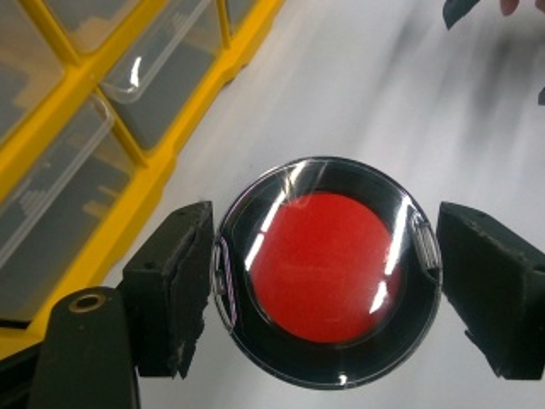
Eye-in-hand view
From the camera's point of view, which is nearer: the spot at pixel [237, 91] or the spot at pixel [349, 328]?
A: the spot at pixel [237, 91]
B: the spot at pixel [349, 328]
B
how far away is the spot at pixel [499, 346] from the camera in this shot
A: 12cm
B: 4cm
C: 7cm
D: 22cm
C
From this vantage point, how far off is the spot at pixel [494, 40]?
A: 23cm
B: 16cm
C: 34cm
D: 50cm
C
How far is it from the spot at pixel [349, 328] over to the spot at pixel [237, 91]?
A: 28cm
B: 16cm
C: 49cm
A
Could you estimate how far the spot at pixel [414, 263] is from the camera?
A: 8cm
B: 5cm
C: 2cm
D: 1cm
A
